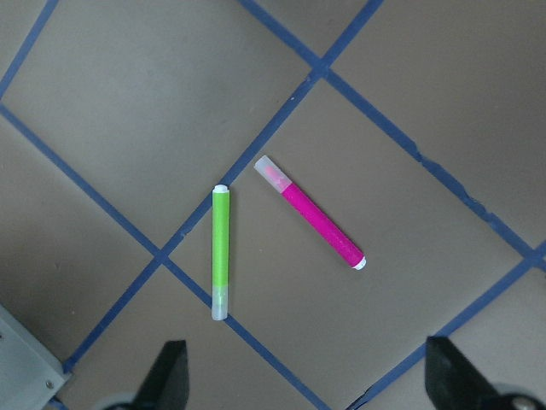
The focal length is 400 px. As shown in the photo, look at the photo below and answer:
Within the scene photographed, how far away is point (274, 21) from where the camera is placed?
1.117 ft

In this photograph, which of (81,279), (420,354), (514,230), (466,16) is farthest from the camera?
(81,279)

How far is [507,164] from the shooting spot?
1.063 feet

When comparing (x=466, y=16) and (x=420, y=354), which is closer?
(x=466, y=16)

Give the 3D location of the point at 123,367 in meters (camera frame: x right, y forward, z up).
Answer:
(-0.168, 0.441, -0.181)

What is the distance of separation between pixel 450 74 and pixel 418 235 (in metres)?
0.136

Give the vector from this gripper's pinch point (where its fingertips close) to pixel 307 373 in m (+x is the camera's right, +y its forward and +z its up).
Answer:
(0.021, 0.235, -0.110)

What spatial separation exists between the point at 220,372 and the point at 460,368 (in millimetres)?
341

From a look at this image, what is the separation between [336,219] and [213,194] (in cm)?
11.5

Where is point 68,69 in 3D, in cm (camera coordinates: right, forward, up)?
(-20.2, 38.8, 13.3)

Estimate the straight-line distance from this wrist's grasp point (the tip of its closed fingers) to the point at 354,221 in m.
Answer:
0.212

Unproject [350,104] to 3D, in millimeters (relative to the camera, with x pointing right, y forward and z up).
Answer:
(65, 341, 86)

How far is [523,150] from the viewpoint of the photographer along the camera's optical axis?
32.0 cm

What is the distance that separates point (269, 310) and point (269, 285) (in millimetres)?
26

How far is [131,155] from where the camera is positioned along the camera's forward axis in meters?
0.391

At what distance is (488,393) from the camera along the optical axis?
0.109 metres

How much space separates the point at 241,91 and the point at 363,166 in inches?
5.02

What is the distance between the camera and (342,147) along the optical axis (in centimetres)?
34.9

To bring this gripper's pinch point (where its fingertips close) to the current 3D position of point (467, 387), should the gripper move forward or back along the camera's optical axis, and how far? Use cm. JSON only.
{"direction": "back", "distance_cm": 4.7}

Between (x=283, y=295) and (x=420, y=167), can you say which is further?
(x=283, y=295)

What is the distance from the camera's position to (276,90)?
35.1 cm

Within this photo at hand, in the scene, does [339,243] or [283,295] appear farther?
[283,295]

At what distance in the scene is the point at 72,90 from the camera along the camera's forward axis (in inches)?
15.41

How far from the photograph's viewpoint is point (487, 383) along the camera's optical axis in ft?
0.368

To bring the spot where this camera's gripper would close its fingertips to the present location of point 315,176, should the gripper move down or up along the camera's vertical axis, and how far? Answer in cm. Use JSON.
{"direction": "up", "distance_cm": 8.3}

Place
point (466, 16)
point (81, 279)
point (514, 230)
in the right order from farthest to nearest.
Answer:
point (81, 279) > point (514, 230) > point (466, 16)

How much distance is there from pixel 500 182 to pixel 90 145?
1.247 ft
